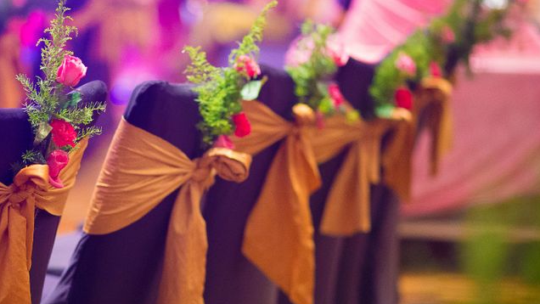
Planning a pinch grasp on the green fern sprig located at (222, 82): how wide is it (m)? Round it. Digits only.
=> 0.1
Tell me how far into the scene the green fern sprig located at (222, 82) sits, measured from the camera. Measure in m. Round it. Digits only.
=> 2.3
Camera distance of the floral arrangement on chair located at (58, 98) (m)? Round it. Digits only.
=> 2.0
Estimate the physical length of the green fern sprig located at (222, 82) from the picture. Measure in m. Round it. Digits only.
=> 0.3
